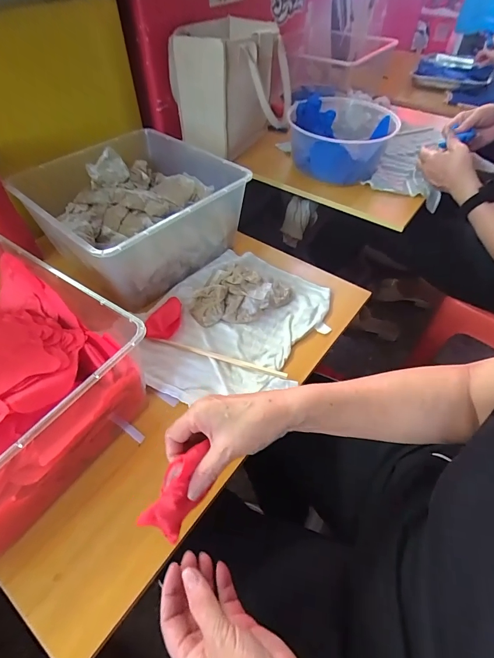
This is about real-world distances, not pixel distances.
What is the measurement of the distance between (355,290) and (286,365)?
8.17 inches

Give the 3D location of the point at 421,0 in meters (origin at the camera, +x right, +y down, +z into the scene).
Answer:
(0.854, -1.608, 1.721)

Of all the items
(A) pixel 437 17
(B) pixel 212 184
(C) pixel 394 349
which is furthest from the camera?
(A) pixel 437 17

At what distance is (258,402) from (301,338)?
21.8cm

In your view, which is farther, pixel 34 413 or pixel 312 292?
pixel 312 292

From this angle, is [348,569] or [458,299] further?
[458,299]

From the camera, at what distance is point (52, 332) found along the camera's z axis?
1.467ft

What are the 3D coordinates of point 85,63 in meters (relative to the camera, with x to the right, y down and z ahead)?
(-0.319, -0.526, 0.695)

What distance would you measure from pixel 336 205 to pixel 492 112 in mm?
374

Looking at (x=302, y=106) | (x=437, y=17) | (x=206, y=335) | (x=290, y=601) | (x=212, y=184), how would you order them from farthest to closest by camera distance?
(x=437, y=17), (x=302, y=106), (x=212, y=184), (x=206, y=335), (x=290, y=601)

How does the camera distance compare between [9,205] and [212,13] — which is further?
[212,13]

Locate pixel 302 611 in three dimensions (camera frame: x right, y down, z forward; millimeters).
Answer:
(58, 293, 364)

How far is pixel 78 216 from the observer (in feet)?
1.99

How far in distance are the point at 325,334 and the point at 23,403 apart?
401 mm

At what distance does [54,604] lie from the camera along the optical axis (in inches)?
13.04

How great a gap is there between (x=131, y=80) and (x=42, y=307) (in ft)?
1.89

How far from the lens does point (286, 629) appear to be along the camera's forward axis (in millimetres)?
351

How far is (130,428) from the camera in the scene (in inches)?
17.40

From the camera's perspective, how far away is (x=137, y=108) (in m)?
0.80

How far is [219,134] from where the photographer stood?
2.797 ft

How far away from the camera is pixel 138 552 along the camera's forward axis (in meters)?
0.36

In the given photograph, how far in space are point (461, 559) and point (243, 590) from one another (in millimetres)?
241

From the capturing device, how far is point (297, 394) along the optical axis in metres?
0.35
